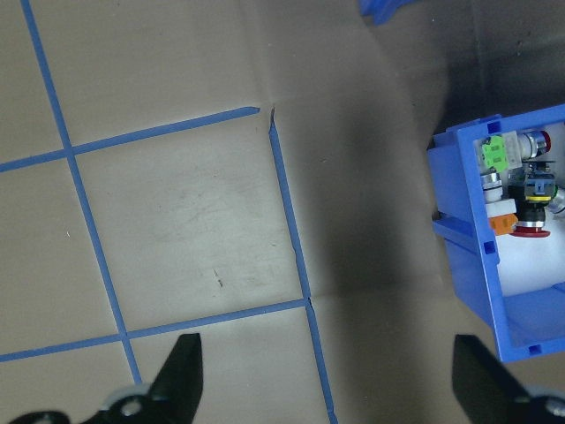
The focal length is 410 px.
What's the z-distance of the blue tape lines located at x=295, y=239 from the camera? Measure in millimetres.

Approximately 489 millimetres.

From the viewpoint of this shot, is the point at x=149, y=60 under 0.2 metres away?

No.

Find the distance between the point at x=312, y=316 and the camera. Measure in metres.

Approximately 0.505 metres.

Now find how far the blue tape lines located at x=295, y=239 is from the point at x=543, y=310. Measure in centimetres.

Approximately 27.6 centimetres.

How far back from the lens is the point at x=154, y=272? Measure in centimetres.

Approximately 50.4 centimetres.

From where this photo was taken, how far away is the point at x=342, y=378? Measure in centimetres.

Approximately 51.8 centimetres.

